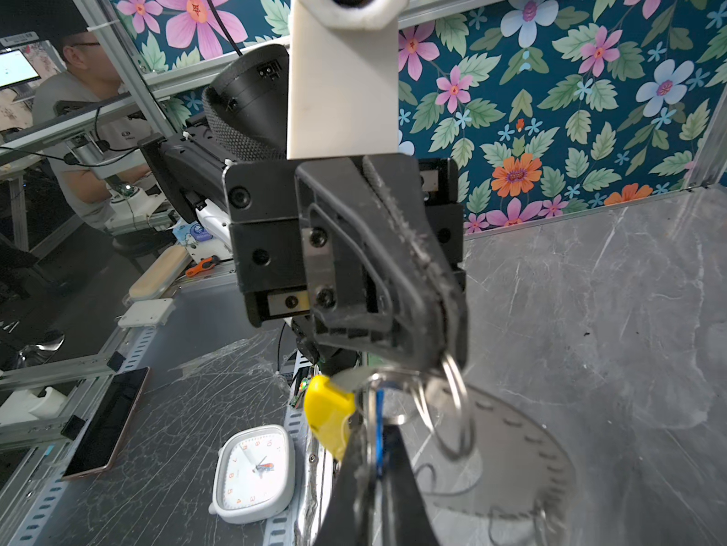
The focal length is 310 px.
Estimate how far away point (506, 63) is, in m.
0.537
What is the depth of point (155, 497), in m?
0.418
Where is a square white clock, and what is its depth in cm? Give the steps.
Location: (254, 473)
Edge pixels: (216, 467), (294, 481)
Size in pixels = sqrt((294 - 216)**2 + (481 - 467)**2) = 79 px
Actual size ~ 10.2 cm
Distance from the camera = focal length * actual size / size in pixels = 310 * 10.2 / 79 = 40.0 cm
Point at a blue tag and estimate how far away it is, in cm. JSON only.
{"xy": [380, 436], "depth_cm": 7.7}
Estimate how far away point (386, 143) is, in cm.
13.5
